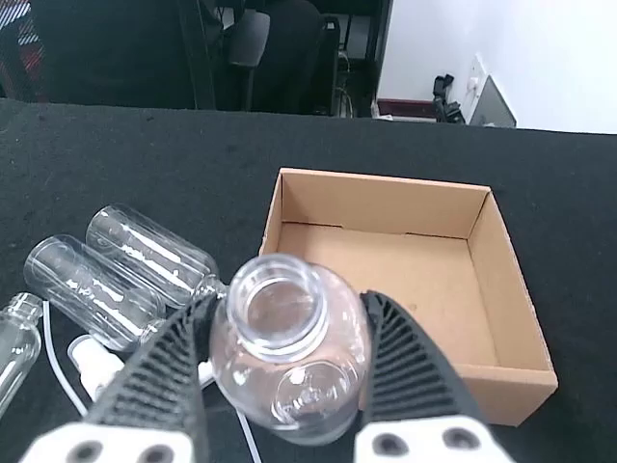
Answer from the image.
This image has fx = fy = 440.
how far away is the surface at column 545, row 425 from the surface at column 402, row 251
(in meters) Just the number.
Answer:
0.134
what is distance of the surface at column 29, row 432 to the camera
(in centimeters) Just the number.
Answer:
23.3
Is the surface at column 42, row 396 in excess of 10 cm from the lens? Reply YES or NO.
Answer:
YES
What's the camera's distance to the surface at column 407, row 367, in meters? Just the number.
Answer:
0.100
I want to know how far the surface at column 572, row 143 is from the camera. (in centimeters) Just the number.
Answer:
40.2
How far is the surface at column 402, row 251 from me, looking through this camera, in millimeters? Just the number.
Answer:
316
